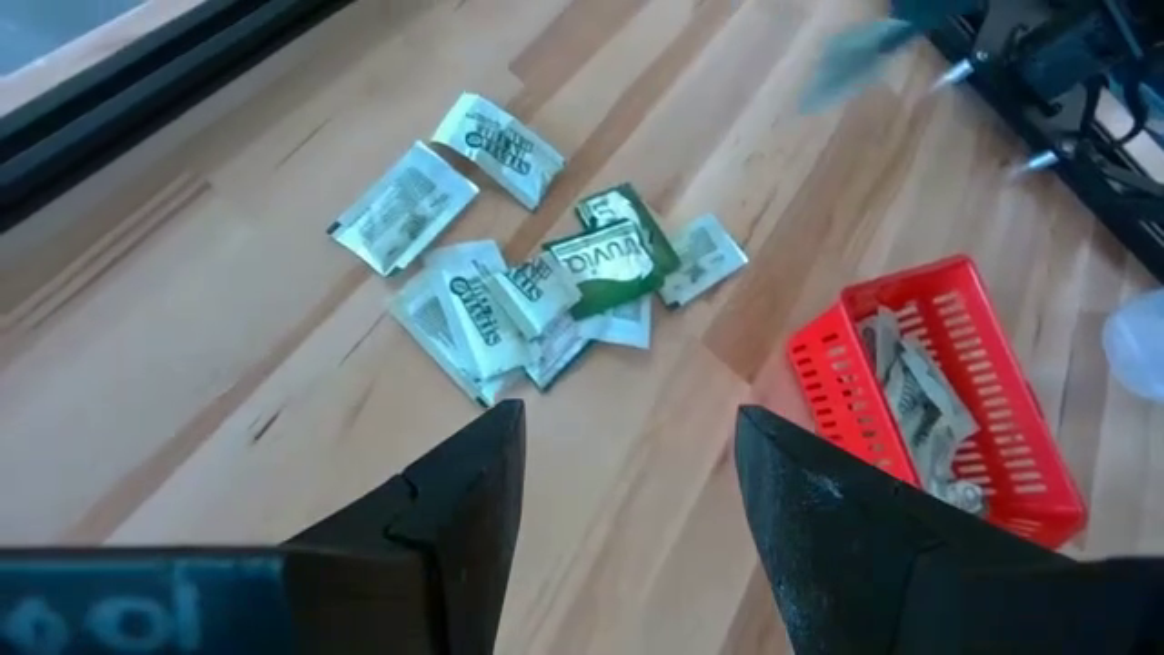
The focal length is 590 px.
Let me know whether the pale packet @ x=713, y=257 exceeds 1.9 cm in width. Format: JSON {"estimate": true}
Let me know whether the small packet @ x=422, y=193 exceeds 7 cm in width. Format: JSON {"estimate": false}
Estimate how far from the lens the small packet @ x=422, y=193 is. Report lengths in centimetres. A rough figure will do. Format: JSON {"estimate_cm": 26}
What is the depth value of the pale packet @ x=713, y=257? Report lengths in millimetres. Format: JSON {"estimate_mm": 325}
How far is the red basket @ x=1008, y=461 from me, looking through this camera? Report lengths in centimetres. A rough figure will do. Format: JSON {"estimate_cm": 33}
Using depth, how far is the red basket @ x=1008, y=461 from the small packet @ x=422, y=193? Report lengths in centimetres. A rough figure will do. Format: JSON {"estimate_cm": 34}
